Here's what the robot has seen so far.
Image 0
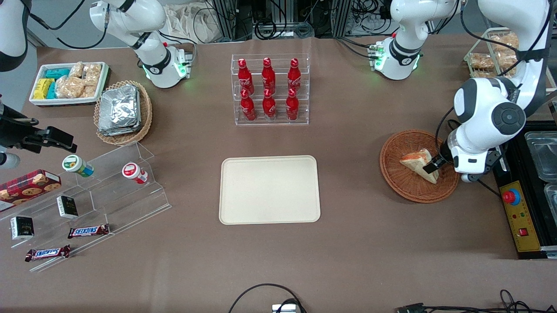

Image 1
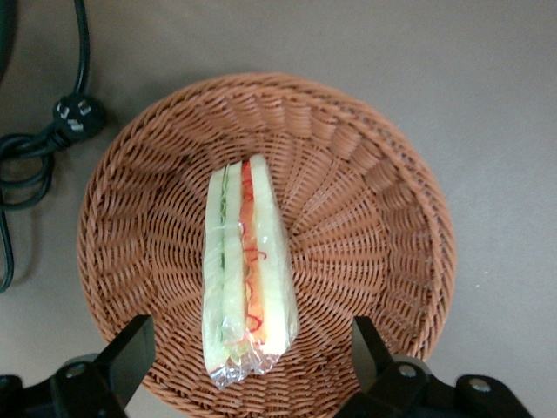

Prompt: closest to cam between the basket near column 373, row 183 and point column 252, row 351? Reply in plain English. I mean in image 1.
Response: The closer one is point column 252, row 351.

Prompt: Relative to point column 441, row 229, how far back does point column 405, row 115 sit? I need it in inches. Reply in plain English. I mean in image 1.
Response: 1.7 inches, approximately.

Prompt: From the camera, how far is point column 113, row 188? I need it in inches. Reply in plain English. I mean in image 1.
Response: Close to 10.5 inches.

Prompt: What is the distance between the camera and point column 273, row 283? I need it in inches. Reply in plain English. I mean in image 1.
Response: 8.2 inches.

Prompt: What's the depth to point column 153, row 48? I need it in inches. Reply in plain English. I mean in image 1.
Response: About 11.2 inches from the camera.

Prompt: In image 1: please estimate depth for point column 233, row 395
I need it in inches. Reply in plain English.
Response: Roughly 12.0 inches.

